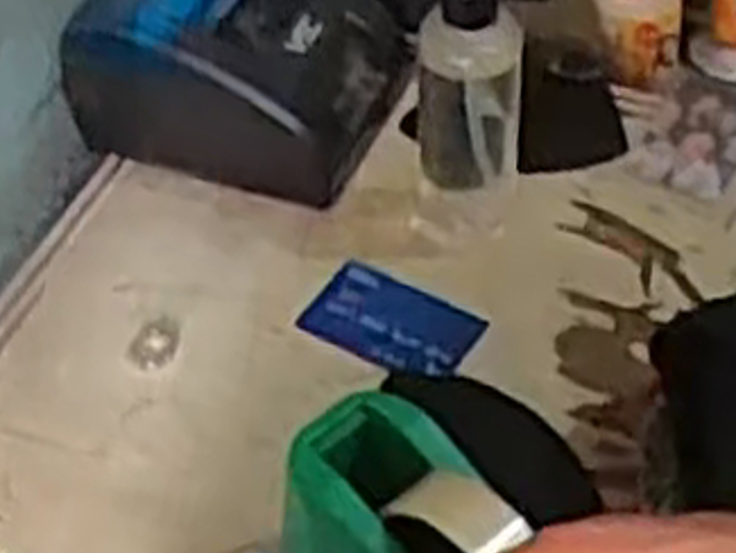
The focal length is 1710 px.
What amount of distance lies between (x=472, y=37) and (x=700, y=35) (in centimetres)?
37.0

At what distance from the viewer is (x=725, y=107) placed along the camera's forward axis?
0.923m

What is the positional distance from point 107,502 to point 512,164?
286 millimetres

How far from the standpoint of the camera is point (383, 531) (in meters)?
0.650

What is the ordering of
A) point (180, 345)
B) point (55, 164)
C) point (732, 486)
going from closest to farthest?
point (732, 486) < point (180, 345) < point (55, 164)

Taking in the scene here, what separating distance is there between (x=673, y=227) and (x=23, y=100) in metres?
0.347

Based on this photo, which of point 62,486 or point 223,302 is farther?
point 223,302

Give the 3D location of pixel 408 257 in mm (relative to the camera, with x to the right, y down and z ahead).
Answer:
(21, -10, 871)

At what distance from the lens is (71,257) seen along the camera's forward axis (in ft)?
2.943

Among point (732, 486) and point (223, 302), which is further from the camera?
point (223, 302)

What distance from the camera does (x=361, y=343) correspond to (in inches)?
33.04

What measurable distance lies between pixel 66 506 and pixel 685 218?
13.69 inches

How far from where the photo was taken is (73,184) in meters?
0.948

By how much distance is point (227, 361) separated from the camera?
0.835 metres

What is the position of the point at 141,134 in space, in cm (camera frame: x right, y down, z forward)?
(-12.4, -7.7, 94.2)

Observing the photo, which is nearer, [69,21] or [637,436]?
[637,436]

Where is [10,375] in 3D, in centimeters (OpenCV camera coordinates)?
(-17.4, 4.8, 83.8)

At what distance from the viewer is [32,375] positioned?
2.750 feet

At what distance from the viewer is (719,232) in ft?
2.888

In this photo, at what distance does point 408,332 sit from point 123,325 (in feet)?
0.471

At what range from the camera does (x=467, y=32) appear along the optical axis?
790mm

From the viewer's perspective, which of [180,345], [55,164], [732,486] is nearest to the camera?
[732,486]

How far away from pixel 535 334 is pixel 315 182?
143 millimetres
